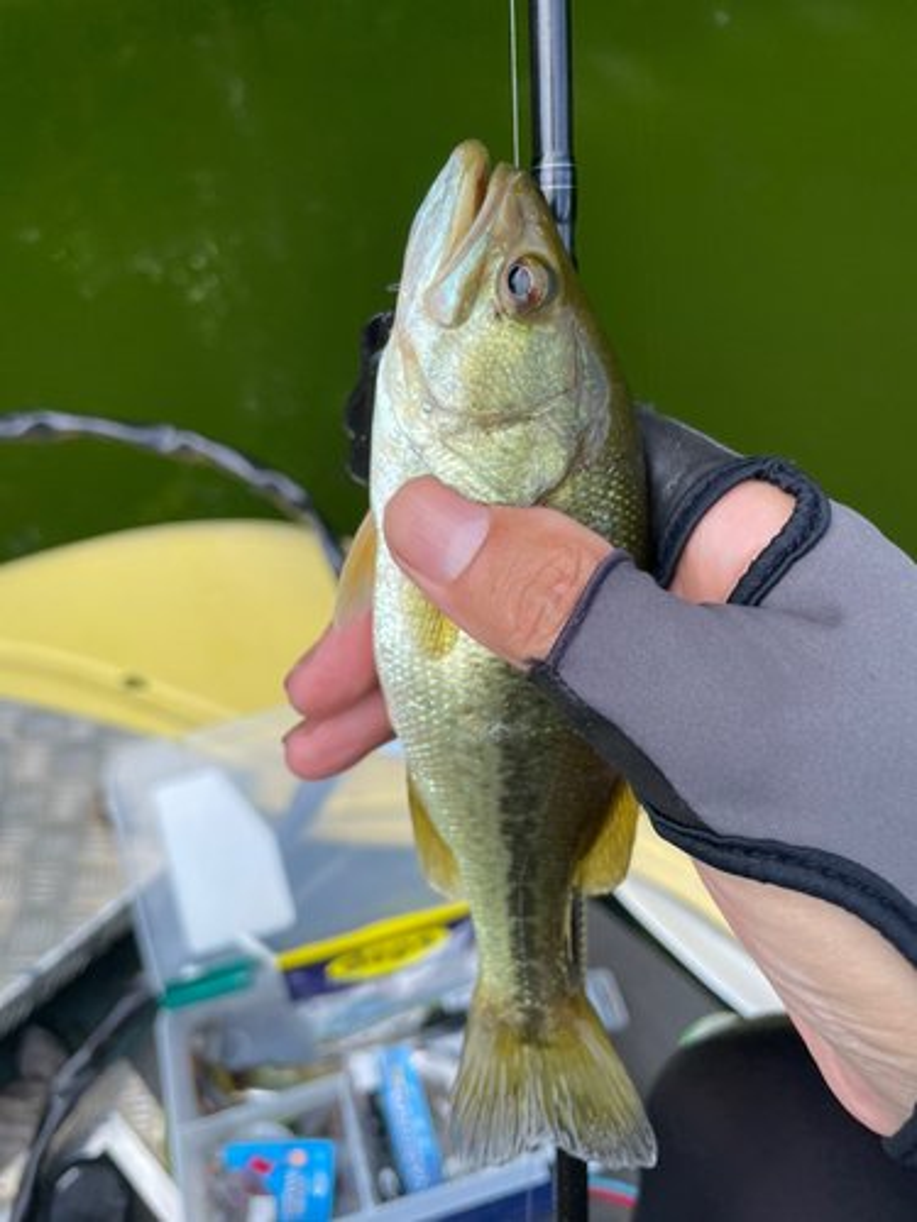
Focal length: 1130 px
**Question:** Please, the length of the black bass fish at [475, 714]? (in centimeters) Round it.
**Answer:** 25 centimetres

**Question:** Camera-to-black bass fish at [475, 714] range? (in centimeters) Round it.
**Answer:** 28 centimetres

